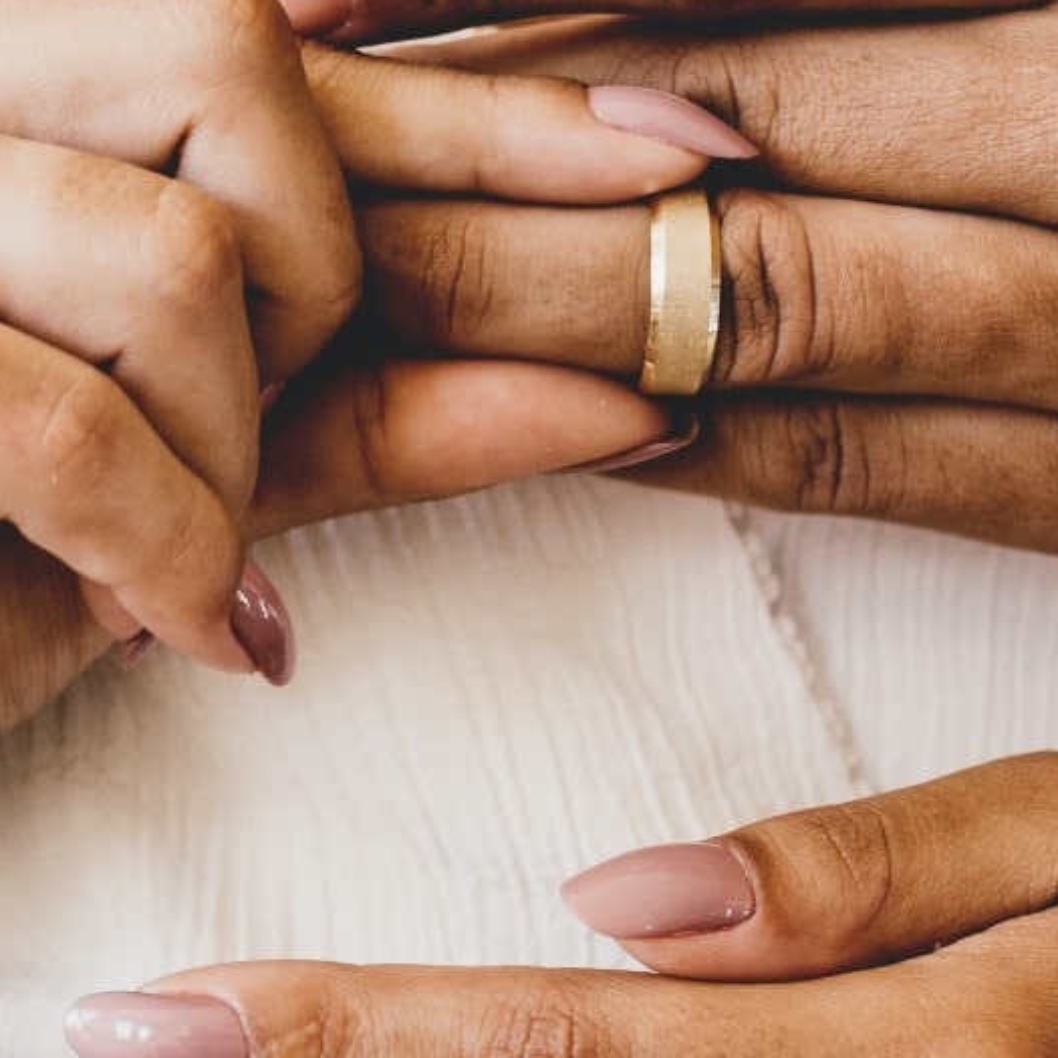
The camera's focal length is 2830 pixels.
How far is the brushed gold ring located at (x=684, y=295) from where the picture was taken? Answer in a sentence.
Answer: The photo places the brushed gold ring located at (x=684, y=295) at a depth of 0.301 m.
Depth check: is the spot at pixel (x=224, y=996) in front of the spot at pixel (x=138, y=859) from the camera's point of view? Answer yes or no.
Answer: yes
How far back from the lens is the spot at pixel (x=404, y=1008)? Answer in a sentence.
Answer: Measured from the camera, the spot at pixel (x=404, y=1008) is 0.300 m away.
How far into the scene is the spot at pixel (x=1024, y=379), counting from the camera? Answer in a sentence.
Answer: The distance from the camera to the spot at pixel (x=1024, y=379) is 0.312 m.
